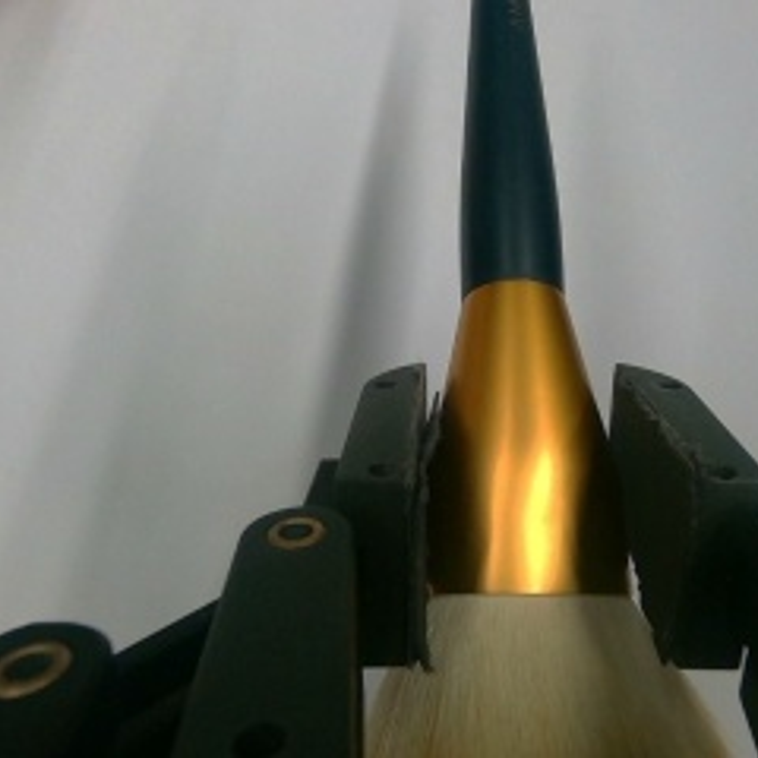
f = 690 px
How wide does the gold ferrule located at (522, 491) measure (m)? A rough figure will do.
0.02 m.
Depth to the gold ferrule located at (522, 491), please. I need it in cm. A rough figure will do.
8 cm.
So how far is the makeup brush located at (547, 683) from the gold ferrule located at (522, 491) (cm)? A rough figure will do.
2 cm.
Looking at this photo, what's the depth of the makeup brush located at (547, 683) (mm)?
65 mm.
